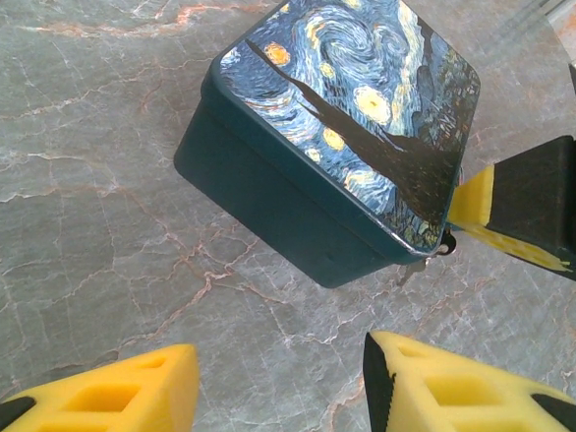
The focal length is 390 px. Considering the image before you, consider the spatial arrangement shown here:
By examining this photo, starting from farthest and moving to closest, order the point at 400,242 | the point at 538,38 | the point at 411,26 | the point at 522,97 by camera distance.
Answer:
the point at 538,38
the point at 522,97
the point at 411,26
the point at 400,242

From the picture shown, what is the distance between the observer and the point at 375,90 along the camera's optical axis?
0.662ft

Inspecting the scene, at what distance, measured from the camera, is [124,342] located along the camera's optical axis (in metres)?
0.168

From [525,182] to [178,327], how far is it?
0.602ft

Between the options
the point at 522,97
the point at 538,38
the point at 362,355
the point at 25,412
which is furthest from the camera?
the point at 538,38

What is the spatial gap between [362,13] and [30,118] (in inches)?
7.45

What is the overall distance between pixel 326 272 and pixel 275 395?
0.225ft

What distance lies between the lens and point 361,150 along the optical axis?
7.00 inches

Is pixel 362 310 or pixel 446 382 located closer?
pixel 446 382

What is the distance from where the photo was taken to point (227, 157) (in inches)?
7.17

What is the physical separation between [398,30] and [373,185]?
12.5 cm

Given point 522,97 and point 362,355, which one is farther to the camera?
point 522,97

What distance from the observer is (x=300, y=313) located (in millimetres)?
215

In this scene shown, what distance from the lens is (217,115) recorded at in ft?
0.532

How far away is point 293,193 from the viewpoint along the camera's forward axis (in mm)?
183

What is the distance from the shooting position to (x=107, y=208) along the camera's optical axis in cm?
18.6

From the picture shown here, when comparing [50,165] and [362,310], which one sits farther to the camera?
[362,310]

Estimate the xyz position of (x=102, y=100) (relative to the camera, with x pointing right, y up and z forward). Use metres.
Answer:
(-0.102, 0.063, 0.207)

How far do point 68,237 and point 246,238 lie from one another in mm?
89

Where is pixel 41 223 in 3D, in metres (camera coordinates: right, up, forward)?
(-0.111, -0.004, 0.170)

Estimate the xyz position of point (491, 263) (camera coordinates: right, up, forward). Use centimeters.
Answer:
(16.5, -3.8, 31.7)

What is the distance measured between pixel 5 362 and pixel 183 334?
7.0cm

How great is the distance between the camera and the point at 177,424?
0.078m
